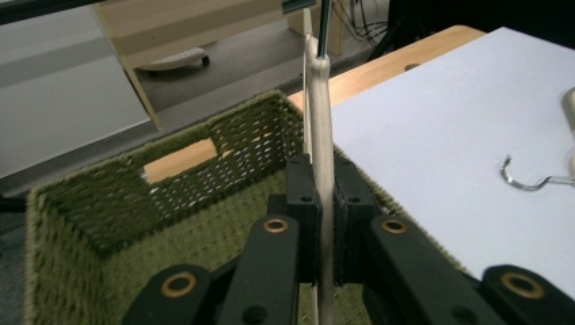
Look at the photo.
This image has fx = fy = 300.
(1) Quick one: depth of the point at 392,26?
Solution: 153.5 cm.
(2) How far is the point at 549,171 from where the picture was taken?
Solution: 38.0 cm.
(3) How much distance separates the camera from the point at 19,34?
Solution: 97.0 cm.
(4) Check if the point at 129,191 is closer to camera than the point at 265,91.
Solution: Yes.
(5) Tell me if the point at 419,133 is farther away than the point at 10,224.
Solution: No.
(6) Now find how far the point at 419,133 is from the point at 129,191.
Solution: 39.9 cm.
